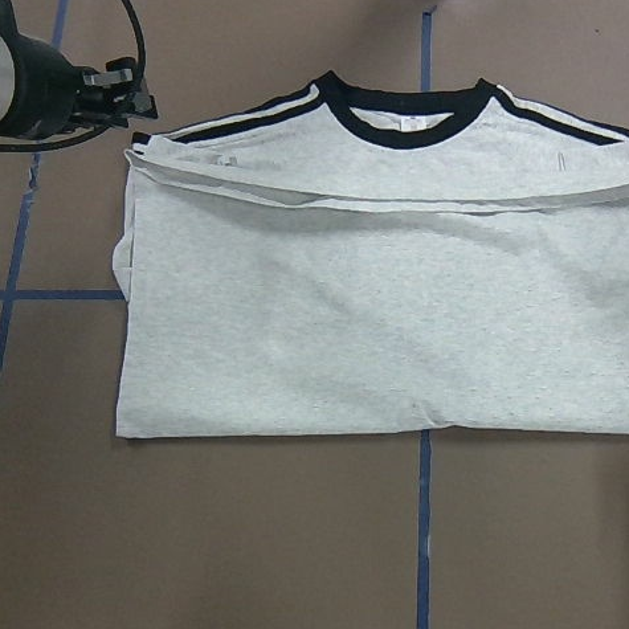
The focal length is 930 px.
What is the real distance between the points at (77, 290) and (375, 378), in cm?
30.7
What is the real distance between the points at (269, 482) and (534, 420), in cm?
24.5
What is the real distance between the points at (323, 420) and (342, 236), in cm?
19.8
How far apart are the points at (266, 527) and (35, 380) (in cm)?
26.3
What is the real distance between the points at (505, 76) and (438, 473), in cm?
44.8
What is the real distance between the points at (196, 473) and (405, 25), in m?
0.544
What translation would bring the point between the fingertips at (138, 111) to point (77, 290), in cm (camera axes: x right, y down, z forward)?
-8.4, 14.8, 7.7
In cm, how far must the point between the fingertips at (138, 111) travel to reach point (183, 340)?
20.6
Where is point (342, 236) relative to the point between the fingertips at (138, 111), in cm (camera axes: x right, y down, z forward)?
16.9, 9.2, 9.9
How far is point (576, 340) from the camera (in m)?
0.872
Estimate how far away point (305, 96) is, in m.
0.976
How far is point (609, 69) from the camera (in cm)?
99.2
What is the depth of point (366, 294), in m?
0.889
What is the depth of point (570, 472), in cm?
83.6
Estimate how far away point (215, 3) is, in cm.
102.6
